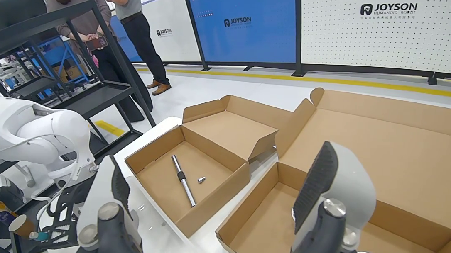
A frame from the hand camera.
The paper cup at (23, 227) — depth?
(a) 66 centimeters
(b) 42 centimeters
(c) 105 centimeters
(a)

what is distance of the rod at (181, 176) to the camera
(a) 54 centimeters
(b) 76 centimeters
(a)

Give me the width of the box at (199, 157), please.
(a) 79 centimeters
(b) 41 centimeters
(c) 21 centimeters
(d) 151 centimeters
(c)

